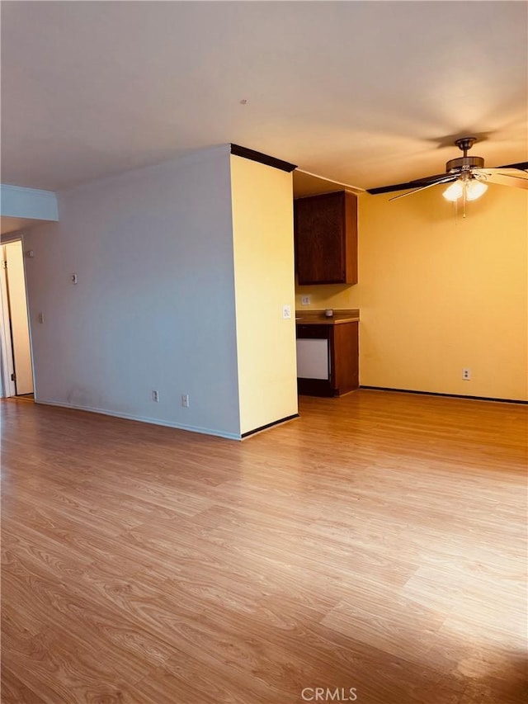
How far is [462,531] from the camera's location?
2385 mm

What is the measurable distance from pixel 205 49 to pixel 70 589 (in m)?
2.54

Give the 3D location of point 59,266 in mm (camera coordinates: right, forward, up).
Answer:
(-2384, 5410, 1002)

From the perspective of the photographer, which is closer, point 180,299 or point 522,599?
point 522,599

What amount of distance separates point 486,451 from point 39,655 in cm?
319

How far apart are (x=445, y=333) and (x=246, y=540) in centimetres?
385

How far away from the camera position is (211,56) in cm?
228

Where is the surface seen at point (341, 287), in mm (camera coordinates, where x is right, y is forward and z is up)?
(1015, 6098, 847)

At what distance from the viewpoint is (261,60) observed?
2334 millimetres

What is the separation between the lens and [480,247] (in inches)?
196

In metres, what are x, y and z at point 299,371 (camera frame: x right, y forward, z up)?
(0.44, 5.75, -0.25)

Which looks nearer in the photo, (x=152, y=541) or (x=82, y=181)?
(x=152, y=541)

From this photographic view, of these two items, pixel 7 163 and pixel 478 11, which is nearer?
pixel 478 11

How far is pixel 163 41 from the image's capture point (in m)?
2.13

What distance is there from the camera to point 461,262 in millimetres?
5125

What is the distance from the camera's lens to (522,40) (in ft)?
7.41

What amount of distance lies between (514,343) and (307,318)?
2.44 metres

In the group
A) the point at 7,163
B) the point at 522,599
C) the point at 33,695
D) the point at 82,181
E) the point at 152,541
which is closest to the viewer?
the point at 33,695

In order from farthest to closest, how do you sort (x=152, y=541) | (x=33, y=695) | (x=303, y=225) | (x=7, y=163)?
(x=303, y=225), (x=7, y=163), (x=152, y=541), (x=33, y=695)

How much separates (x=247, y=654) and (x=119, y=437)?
2.95m

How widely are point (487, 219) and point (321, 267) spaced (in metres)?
1.92

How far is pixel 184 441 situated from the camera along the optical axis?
160 inches

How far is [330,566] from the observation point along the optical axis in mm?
2123
